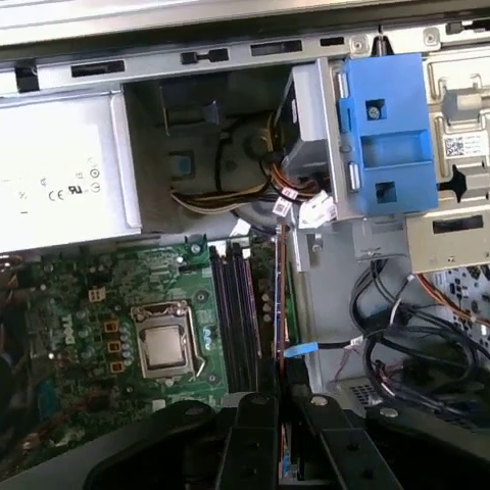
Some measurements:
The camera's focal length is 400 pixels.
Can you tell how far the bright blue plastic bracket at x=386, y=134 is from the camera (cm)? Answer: 21cm
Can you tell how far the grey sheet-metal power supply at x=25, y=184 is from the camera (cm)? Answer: 21cm
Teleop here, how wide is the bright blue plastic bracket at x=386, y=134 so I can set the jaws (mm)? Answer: 45mm
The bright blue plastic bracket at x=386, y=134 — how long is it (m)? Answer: 0.08m
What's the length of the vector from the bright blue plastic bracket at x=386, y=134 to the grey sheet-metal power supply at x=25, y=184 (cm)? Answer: 19cm
